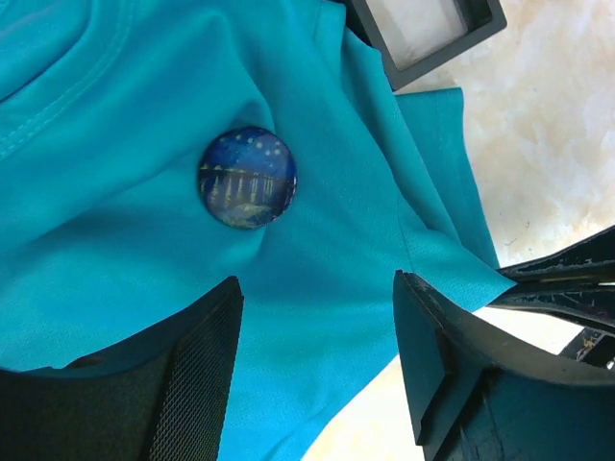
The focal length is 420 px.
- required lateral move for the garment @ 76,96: Left.
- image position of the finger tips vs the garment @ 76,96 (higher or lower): Lower.
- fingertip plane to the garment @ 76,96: 6 centimeters.
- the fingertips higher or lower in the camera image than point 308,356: Higher.
